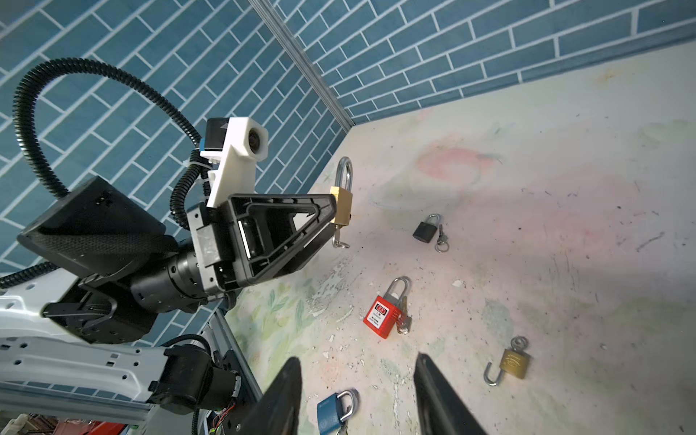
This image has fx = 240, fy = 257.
Given that the small brass padlock near (516, 360) won't move, must the red padlock near (380, 319) go left or right to reach it?
1) left 2) right
2)
If the black padlock near (426, 230) had to go to where the red padlock near (380, 319) is, what would the move be in the camera's left/right, up/down and forward/back directions?
1) 0.081 metres right, then 0.120 metres down, then 0.050 metres back 2) 0.081 metres left, then 0.120 metres down, then 0.050 metres back 3) 0.081 metres left, then 0.120 metres up, then 0.050 metres back 4) 0.081 metres right, then 0.120 metres up, then 0.050 metres back
2)
If the small brass padlock near (516, 360) is the reference, is the black padlock near (426, 230) closer to the camera or farther away?
1) closer 2) farther
2)
Up or down: where is the small brass padlock near (516, 360) in the image relative to the black padlock near (426, 230)?
1) down 2) up
1)
